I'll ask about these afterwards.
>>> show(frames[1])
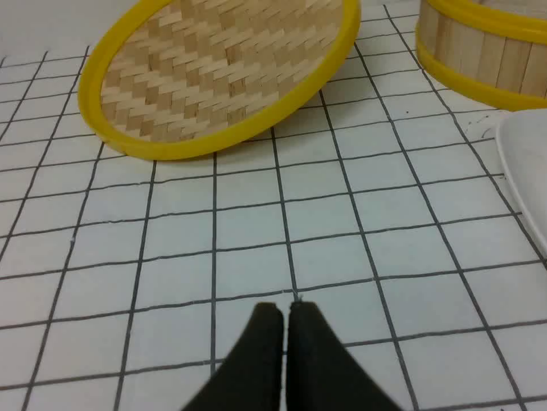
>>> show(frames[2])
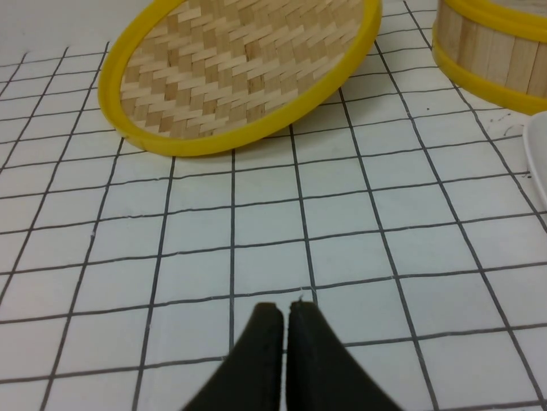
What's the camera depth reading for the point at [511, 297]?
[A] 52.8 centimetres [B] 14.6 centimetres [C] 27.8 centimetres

[C]

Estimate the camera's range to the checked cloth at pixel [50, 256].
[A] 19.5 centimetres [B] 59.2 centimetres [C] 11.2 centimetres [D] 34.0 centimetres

[D]

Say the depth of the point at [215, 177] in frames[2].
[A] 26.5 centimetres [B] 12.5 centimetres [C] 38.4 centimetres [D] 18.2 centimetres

[C]

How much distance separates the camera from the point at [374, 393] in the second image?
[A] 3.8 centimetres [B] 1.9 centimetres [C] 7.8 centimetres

[C]

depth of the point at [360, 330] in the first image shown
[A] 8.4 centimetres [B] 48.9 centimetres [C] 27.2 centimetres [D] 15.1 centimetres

[C]

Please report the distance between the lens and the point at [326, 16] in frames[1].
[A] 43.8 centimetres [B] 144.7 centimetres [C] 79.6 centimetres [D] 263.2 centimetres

[A]

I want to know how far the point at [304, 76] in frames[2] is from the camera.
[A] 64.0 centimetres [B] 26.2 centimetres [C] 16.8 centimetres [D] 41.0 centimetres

[D]

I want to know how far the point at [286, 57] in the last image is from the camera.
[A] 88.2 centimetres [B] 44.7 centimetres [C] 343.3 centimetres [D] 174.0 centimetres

[B]

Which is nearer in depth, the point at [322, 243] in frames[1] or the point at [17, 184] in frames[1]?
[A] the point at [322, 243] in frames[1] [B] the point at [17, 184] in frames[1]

[A]

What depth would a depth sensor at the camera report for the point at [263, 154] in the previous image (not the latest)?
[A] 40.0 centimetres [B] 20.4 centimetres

[A]

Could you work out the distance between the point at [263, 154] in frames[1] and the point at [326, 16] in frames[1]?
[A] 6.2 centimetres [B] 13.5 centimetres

[B]

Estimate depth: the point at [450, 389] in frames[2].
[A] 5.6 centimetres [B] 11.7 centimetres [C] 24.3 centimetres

[C]

